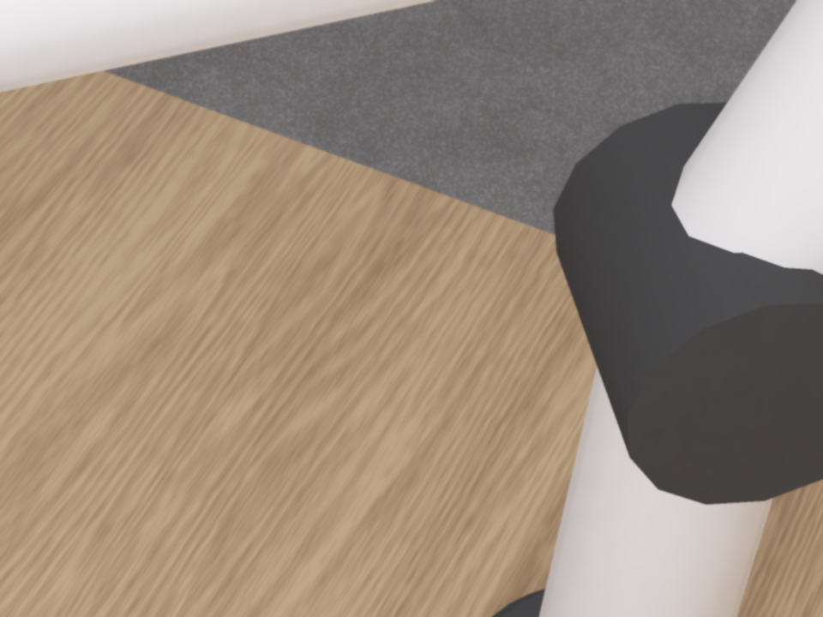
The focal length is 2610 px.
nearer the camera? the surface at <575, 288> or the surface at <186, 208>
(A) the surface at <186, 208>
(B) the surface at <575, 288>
(B) the surface at <575, 288>

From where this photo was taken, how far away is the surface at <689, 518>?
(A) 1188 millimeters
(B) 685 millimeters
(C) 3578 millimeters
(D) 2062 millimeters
(B) 685 millimeters

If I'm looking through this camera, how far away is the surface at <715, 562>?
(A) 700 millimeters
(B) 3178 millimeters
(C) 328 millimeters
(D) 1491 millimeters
(A) 700 millimeters

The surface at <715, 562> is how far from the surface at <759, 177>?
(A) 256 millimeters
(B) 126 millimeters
(B) 126 millimeters

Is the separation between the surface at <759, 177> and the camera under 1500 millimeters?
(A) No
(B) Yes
(B) Yes

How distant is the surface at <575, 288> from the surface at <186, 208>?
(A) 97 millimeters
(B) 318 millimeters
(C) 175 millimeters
(B) 318 millimeters

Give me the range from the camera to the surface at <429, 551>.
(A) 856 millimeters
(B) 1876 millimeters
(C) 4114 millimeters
(A) 856 millimeters

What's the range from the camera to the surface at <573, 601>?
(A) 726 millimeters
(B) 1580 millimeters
(A) 726 millimeters

